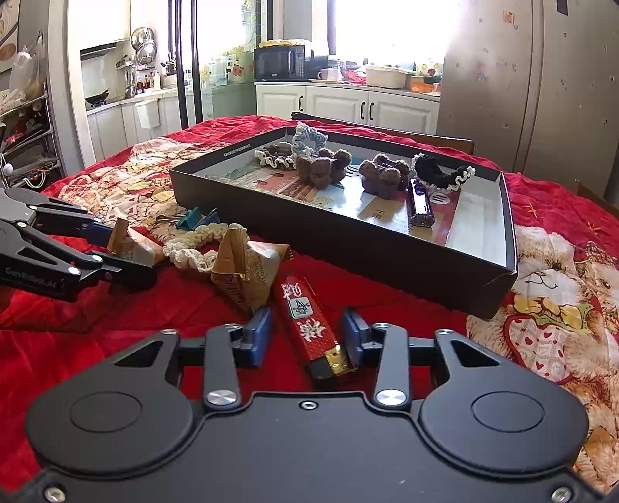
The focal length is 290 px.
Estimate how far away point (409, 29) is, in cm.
152.6
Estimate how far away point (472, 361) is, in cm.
7.1
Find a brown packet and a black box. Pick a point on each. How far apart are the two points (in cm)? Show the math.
Brown packet: pixel (246, 266), depth ≈ 14.9 cm
Black box: pixel (467, 274), depth ≈ 15.3 cm
Offset across the image ≈ 12.8 cm
Depth offset = 15.3 - 14.9 = 0.4 cm
Straight-line distance = √(offset across the image² + depth offset²) = √(12.8² + 0.4²) = 12.8 cm
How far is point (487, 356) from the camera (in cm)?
6.7
